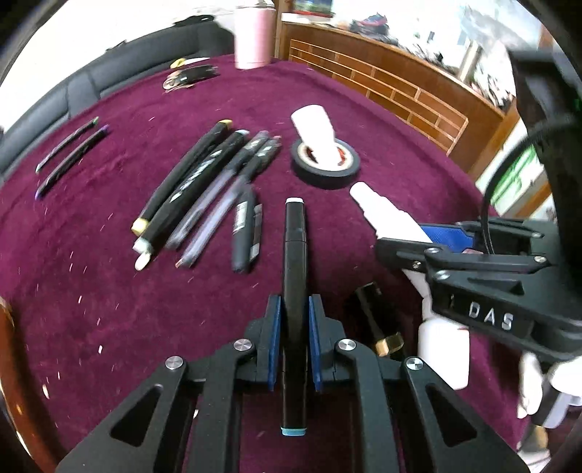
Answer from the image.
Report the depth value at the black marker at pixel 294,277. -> Depth: 12.3 centimeters.
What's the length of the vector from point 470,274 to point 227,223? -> Best guess: 15.0 centimeters.
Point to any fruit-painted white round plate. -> The camera can't see the fruit-painted white round plate from here.
